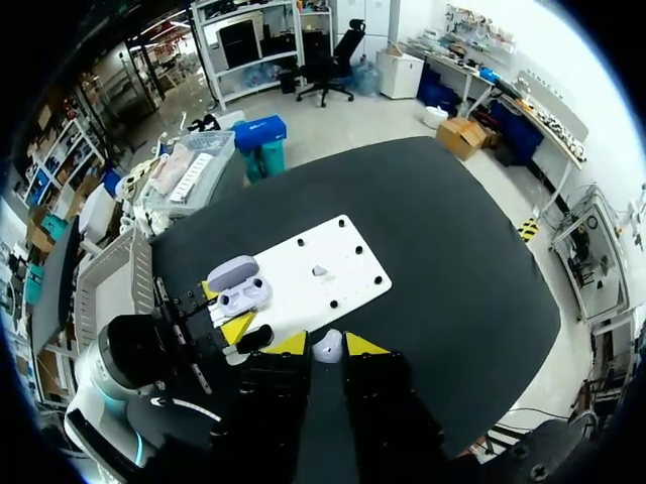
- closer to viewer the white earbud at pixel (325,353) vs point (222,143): The white earbud at pixel (325,353).
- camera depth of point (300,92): 2022 millimetres.
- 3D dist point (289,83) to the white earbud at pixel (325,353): 3098 millimetres.
